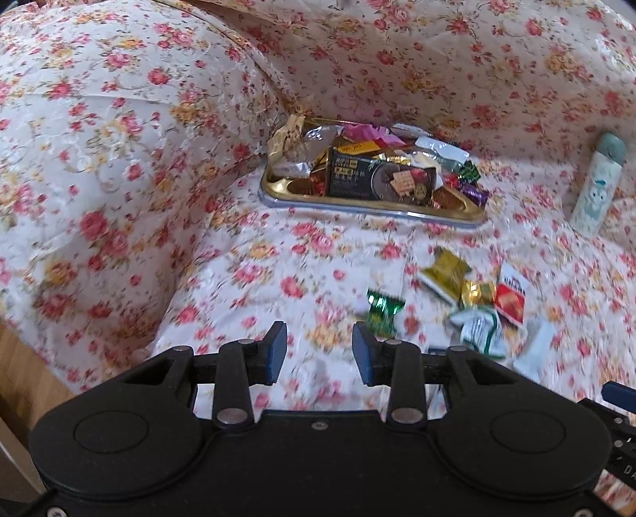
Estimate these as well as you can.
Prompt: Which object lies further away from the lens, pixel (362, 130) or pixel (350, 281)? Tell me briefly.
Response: Pixel (362, 130) is deeper.

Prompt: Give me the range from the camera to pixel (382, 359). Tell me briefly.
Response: About 0.10m.

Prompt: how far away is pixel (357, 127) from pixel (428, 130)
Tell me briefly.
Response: Estimated: 0.15m.

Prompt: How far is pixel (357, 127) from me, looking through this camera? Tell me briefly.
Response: The camera is 0.41m from pixel (357, 127).

